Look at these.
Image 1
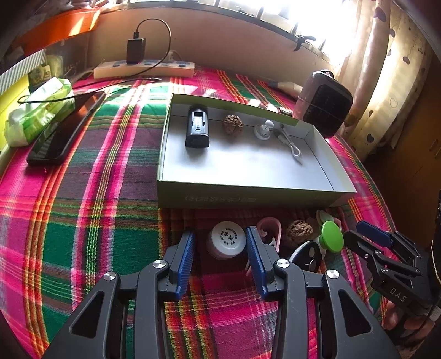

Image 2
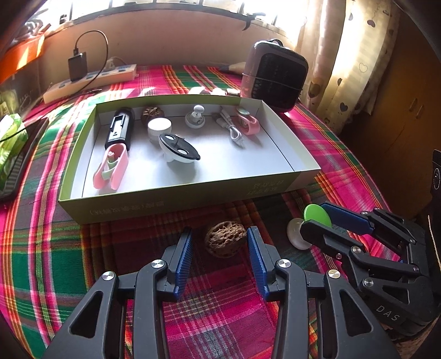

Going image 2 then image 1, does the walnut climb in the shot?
yes
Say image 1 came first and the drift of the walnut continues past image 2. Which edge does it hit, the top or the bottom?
the bottom
